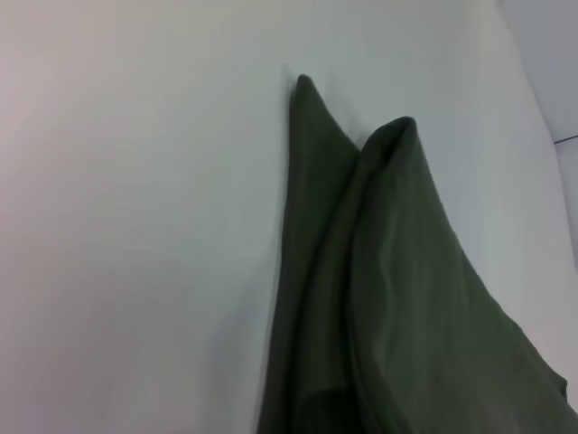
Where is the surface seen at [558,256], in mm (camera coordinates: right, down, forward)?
(436, 56, 880)

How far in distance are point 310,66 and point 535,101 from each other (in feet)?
3.005

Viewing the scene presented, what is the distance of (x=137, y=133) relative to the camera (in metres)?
0.182

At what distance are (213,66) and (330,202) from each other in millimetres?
90

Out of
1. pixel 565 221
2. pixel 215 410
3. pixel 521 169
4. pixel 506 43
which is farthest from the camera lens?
pixel 565 221

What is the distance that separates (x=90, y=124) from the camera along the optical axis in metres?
0.167

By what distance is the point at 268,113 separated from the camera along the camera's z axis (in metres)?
0.255

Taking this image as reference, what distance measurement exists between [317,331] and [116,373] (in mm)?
94

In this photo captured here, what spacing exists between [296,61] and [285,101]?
0.032m

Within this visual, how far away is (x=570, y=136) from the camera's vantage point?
3.848 feet

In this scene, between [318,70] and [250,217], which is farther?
[318,70]

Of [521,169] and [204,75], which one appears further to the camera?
[521,169]

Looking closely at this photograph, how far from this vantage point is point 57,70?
162 millimetres

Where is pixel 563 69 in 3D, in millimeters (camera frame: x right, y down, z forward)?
(521, -283, 1036)

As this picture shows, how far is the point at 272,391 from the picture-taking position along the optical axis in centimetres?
20.6

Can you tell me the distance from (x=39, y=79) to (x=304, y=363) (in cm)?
13.6

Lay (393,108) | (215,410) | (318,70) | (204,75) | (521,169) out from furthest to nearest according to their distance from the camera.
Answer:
(521,169)
(393,108)
(318,70)
(204,75)
(215,410)

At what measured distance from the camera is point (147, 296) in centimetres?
17.0

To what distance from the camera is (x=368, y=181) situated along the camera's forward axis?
0.976ft

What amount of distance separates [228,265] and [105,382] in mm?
66

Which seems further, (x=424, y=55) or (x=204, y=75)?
(x=424, y=55)

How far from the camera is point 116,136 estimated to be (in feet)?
0.573

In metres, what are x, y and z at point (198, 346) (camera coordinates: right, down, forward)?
(-0.028, 0.042, 0.182)
